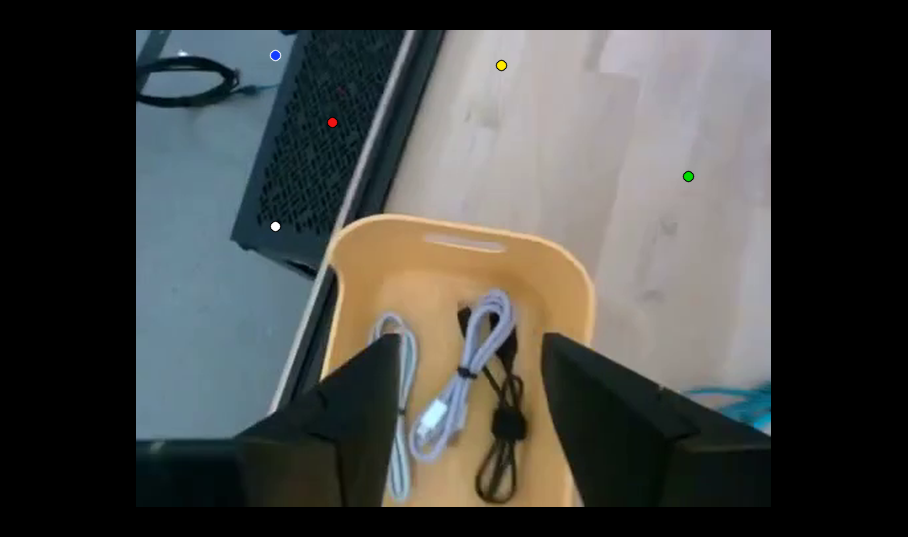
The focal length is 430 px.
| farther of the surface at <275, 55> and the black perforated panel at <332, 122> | The surface at <275, 55>. |
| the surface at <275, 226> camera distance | 598 mm. |
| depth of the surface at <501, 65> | 339 mm. |
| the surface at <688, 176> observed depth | 316 mm. |
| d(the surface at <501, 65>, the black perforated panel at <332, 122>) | 368 mm. |
